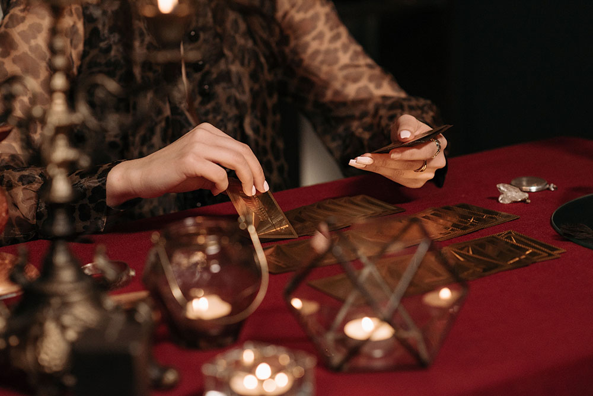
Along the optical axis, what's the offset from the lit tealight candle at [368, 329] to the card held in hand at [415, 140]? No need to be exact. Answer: Around 32 cm, I think.
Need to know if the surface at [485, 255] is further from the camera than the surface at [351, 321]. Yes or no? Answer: yes
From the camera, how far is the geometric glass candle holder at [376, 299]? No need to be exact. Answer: 67 cm, roughly.
